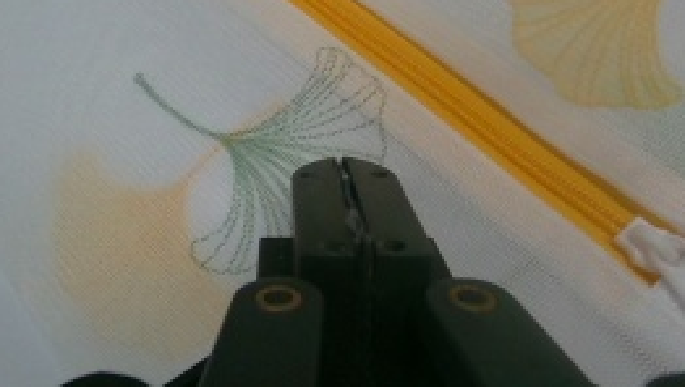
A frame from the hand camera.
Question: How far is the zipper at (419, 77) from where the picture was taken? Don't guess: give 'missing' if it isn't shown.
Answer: roughly 12.3 cm

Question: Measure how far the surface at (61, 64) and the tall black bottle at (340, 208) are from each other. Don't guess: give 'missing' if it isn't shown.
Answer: missing

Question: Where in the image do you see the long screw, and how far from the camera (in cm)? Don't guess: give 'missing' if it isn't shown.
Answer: missing

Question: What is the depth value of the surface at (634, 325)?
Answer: roughly 10.0 cm

